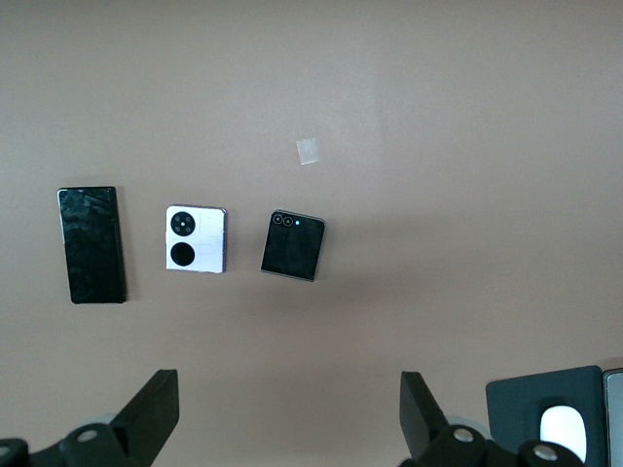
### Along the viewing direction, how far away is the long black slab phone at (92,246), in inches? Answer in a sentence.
The camera sees the long black slab phone at (92,246) at a depth of 19.5in.

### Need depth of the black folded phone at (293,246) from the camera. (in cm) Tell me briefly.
The black folded phone at (293,246) sits 49.0cm from the camera.

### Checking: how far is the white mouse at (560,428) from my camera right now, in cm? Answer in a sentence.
The white mouse at (560,428) lies at roughly 52.9cm from the camera.

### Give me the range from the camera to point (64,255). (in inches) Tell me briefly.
In camera coordinates, point (64,255) has a depth of 20.0in.

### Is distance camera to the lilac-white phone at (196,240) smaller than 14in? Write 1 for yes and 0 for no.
0

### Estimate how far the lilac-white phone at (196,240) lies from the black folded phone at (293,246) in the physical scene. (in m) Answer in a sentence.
Measured point to point, the black folded phone at (293,246) and the lilac-white phone at (196,240) are 0.126m apart.

